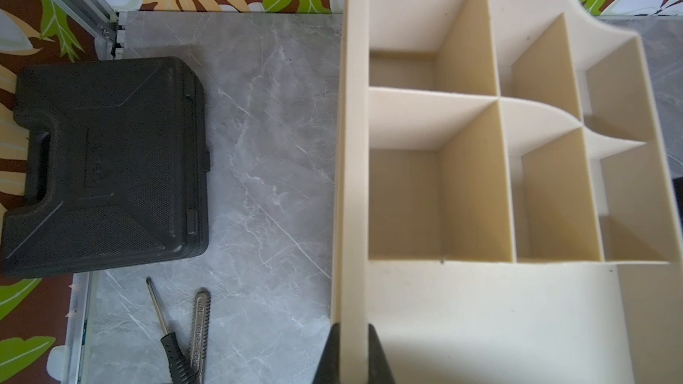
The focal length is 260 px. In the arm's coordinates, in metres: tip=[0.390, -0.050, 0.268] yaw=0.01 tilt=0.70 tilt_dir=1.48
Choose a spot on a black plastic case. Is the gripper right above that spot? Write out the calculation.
Black plastic case: at (113, 118)
Spot straight below the gripper: (335, 281)
Offset right in the picture ≈ -0.258 m
Offset up in the picture ≈ 0.177 m
Picture right, in the arm's axes = (cos(yaw), sin(yaw)) = (cos(0.01), sin(0.01)) = (1.000, 0.010)
Picture up, in the arm's axes = (-sin(yaw), cos(yaw)) = (-0.010, 1.000)
Move = offset right × picture right + offset up × picture up = -0.258 × (1.000, 0.010) + 0.177 × (-0.010, 1.000) = (-0.260, 0.174) m
Target = tip + move = (0.390, -0.050) + (-0.260, 0.174) = (0.130, 0.124) m
Distance to move = √((-0.260)² + 0.174²) = 0.313 m
Lined up (within 0.02 m)? 0.313 ≥ 0.02, so no
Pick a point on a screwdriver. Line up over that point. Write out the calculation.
Screwdriver: at (180, 368)
Spot straight below the gripper: (335, 281)
Offset right in the picture ≈ -0.177 m
Offset up in the picture ≈ -0.087 m
Picture right, in the arm's axes = (cos(yaw), sin(yaw)) = (cos(0.01), sin(0.01)) = (1.000, 0.010)
Picture up, in the arm's axes = (-sin(yaw), cos(yaw)) = (-0.010, 1.000)
Move = offset right × picture right + offset up × picture up = -0.177 × (1.000, 0.010) + (-0.087) × (-0.010, 1.000) = (-0.176, -0.089) m
Target = tip + move = (0.390, -0.050) + (-0.176, -0.089) = (0.214, -0.139) m
Distance to move = √((-0.176)² + (-0.089)²) = 0.197 m
Already lined up (within 0.02 m)? 0.197 ≥ 0.02, so no
